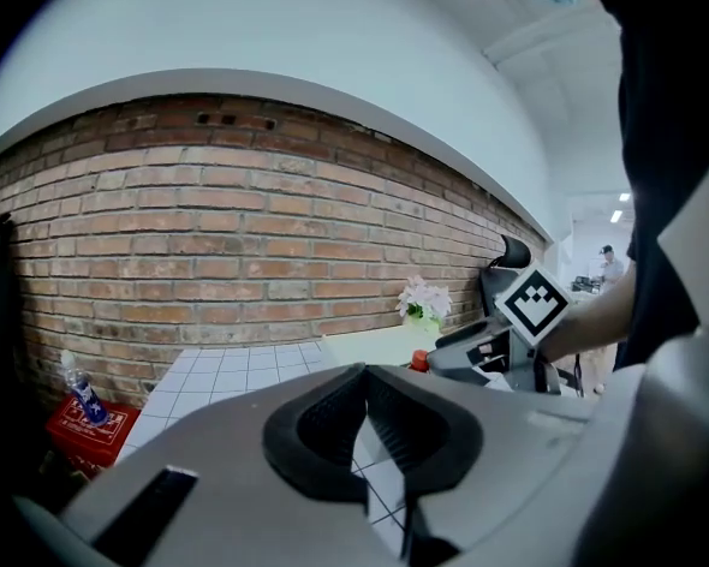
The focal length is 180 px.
From the camera's viewpoint, is the point at (430, 154) closer in than the point at (494, 264)?
Yes

Of the two, the point at (353, 280) and the point at (359, 359), which is closest to the camera?
The point at (353, 280) and the point at (359, 359) differ in depth, and the closer of them is the point at (359, 359).

is the camera less than 860 millimetres away from the point at (398, 342)
Yes

Has the point at (434, 169) got more than 1000 millimetres of space between it and the camera?
No

Checking: how far is the point at (239, 178) from my camera right now, in millimeters?
The range from the camera to the point at (239, 178) is 388 millimetres.

Compute the norm of the vector from the point at (430, 154) to the point at (239, 178). [millimeters]
The point at (430, 154) and the point at (239, 178) are 663 millimetres apart.

I need the actual distance from the point at (398, 342) to the point at (353, 280), not the on-screen one. [millimeters]
Measured in 3D, the distance from the point at (398, 342) to the point at (353, 280) is 248 millimetres.

